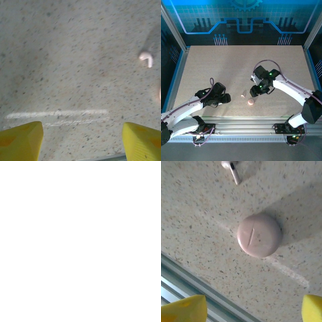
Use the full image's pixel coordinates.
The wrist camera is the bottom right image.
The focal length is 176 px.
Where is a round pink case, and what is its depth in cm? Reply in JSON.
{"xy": [259, 236], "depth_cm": 18.7}
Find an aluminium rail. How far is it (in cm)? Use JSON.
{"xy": [175, 281], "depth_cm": 27.7}
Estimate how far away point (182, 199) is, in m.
0.23
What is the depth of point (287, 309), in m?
0.23
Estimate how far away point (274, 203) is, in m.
0.19
